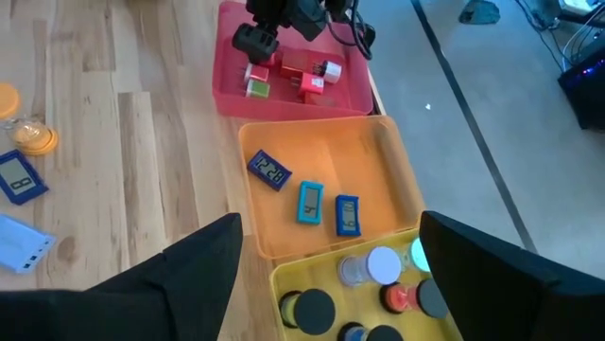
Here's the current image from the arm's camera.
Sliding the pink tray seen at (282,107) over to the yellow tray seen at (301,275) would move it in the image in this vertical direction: down.
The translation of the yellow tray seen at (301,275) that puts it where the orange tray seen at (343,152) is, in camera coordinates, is 2.8 inches to the right, 7.0 inches up and 3.8 inches forward.
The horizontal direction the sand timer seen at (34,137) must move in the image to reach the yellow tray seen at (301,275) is right.
